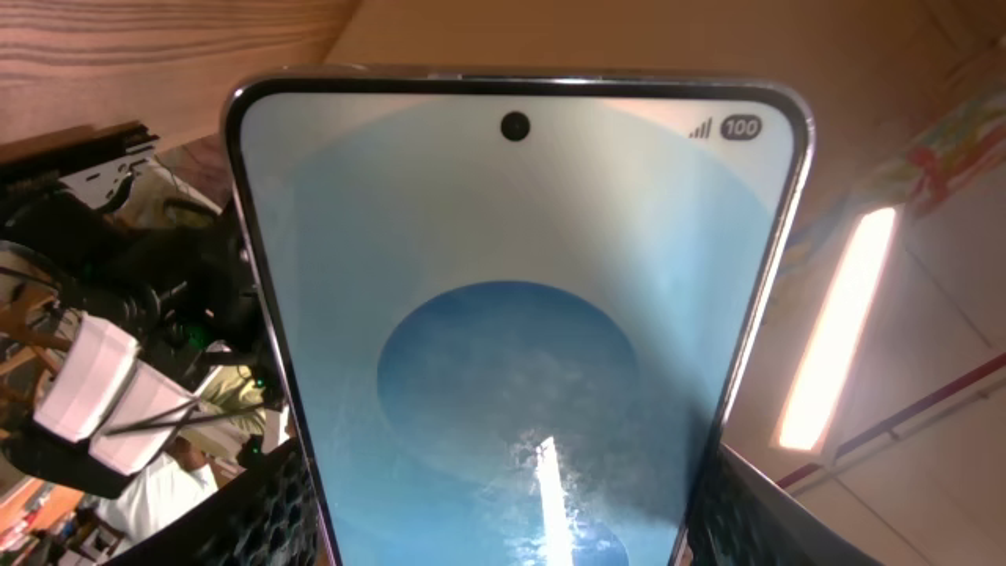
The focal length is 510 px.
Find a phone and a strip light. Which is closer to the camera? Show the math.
Phone: at (514, 228), depth ≈ 7.1 cm
Strip light: at (808, 414), depth ≈ 178.8 cm
Comparison: 7.1 < 178.8
Closer to the camera: phone
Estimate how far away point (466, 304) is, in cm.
7.5
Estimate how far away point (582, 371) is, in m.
0.081
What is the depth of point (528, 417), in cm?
8.5
